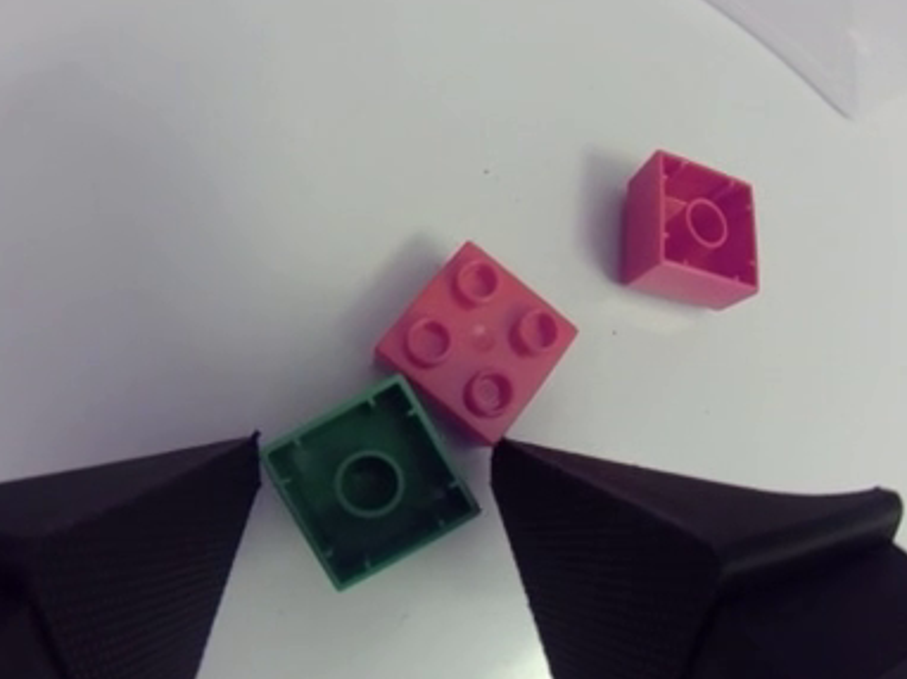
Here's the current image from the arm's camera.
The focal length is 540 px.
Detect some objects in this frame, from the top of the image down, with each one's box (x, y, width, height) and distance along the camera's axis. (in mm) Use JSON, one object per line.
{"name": "pink toy block", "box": [622, 152, 138, 157], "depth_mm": 117}
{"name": "pink toy block", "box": [375, 242, 202, 202], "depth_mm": 110}

